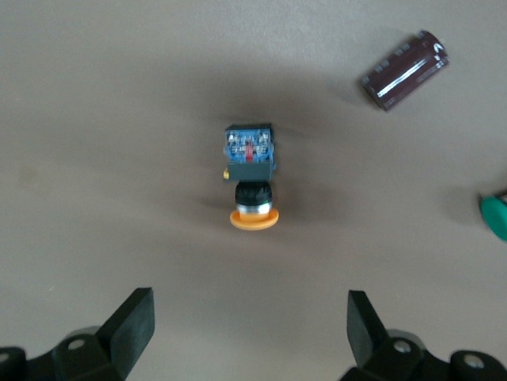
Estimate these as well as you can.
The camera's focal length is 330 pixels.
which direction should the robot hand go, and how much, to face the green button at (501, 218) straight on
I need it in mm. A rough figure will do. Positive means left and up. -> -187, 18
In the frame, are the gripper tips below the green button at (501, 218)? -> yes
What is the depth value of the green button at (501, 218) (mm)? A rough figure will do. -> 253
